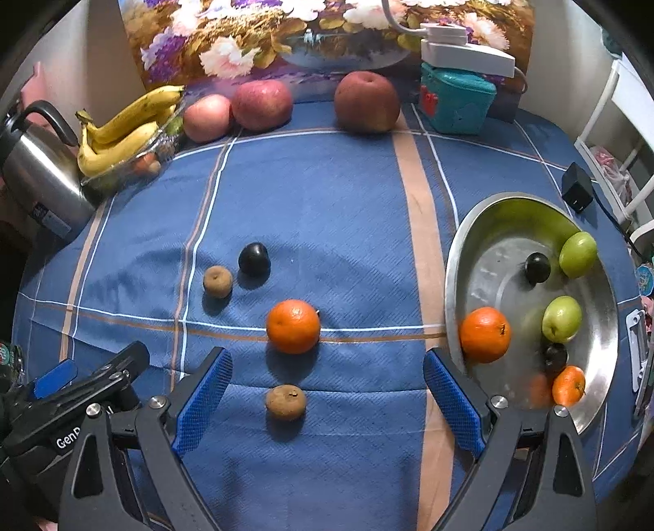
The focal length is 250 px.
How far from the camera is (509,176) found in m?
0.22

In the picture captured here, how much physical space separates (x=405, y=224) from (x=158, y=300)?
0.24 metres

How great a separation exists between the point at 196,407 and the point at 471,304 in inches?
7.63

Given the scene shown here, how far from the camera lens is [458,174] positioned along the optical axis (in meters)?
0.22

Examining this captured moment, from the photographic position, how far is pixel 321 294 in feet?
0.62

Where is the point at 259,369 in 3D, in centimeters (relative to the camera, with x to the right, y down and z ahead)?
(-4.9, 6.6, 17.3)

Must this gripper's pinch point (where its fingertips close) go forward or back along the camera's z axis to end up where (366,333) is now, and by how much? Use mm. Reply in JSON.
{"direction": "forward", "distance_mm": 48}

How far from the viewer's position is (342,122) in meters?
0.25

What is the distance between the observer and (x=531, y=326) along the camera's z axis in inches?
6.44

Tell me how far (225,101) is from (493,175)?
0.34m

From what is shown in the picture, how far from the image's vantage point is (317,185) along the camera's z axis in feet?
0.74

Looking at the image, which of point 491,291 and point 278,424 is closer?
point 278,424

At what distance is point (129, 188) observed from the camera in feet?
0.88

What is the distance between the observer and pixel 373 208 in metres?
0.21

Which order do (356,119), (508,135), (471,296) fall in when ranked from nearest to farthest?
(471,296) < (356,119) < (508,135)

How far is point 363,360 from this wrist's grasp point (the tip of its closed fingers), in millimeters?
52

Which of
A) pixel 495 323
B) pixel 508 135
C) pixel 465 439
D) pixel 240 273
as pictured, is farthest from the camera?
pixel 508 135

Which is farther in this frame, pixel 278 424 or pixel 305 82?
pixel 305 82

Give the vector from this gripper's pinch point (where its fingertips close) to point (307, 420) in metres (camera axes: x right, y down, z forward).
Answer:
(-0.014, 0.062, 0.027)

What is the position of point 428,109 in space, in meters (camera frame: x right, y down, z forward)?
(0.132, -0.221, 0.246)

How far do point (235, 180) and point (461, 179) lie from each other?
0.784 ft

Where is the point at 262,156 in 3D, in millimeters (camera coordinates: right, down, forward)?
(-71, -140, 250)

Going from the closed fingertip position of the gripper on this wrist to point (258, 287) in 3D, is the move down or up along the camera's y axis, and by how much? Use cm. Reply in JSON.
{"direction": "up", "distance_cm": 3.1}

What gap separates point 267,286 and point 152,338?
123mm

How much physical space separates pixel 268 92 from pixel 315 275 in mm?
228

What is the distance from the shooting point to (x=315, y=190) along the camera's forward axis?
0.730 ft

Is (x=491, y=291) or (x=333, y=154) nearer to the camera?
(x=491, y=291)
